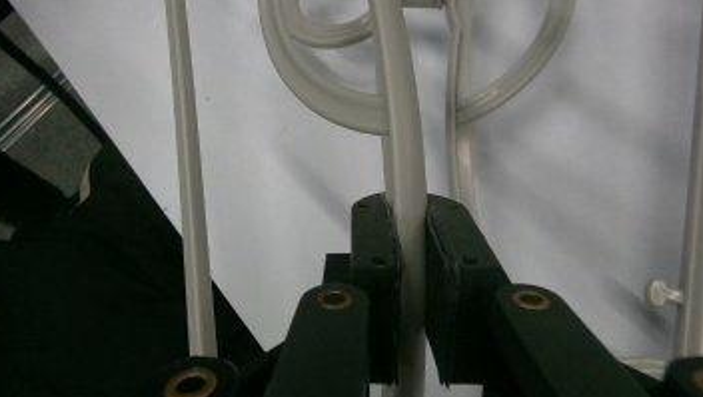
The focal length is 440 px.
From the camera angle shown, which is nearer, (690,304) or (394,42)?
(394,42)

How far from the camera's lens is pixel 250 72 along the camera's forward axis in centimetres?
23.6

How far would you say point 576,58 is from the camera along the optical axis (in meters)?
0.190

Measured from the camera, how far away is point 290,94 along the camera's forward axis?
0.224 meters

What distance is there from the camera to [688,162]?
16.4cm

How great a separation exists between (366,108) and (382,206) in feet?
0.082

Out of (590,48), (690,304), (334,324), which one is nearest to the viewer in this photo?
(334,324)

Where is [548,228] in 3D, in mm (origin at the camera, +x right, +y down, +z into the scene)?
(79, 12, 171)

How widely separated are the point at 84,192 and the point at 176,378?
1.310 ft

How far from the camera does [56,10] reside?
0.973 ft

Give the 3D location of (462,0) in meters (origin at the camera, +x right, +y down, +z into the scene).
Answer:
(0.049, -0.087, 0.190)

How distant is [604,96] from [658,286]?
0.266ft

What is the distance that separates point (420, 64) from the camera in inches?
8.28

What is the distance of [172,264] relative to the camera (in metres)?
0.282

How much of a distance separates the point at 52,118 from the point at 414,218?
1298 mm

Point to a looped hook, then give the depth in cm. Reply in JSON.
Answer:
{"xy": [344, 114], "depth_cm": 11.2}

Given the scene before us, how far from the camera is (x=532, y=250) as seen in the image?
170mm

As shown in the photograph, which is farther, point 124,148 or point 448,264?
point 124,148
